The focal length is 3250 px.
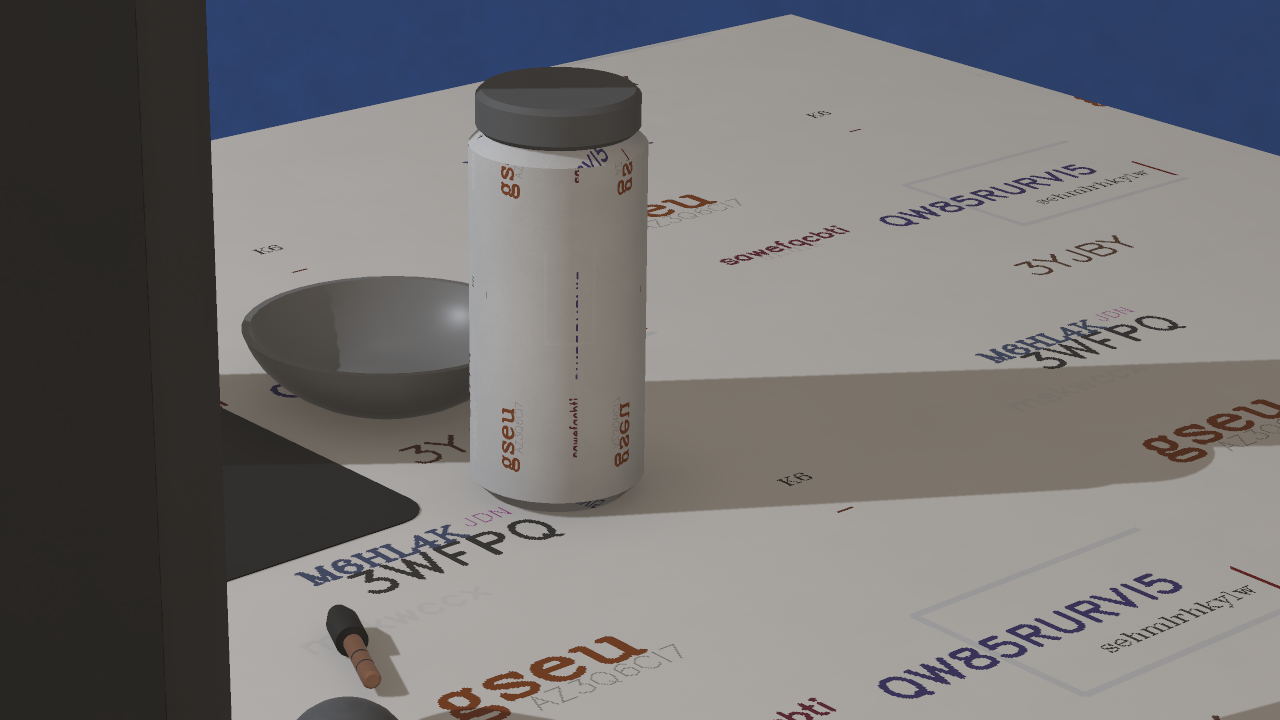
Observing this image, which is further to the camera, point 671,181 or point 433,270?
point 671,181

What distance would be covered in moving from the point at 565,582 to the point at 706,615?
0.055 metres

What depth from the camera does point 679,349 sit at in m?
1.338

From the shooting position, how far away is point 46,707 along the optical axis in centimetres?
55.0

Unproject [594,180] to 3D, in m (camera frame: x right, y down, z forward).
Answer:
(-0.016, -0.063, 1.131)

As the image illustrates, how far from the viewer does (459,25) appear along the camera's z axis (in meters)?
4.283

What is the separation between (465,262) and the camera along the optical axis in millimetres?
1438

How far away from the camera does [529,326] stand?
114.9 cm

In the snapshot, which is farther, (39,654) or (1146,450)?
(1146,450)

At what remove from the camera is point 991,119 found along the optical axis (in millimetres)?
1657

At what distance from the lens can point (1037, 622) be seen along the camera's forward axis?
109.7 centimetres

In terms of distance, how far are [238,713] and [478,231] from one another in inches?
8.39

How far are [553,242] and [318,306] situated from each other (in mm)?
206

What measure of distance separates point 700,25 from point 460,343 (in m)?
3.069

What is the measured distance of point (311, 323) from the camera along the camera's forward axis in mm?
1311

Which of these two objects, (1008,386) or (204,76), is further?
(1008,386)

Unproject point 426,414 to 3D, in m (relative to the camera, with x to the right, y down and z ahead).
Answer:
(-0.083, 0.021, 1.256)
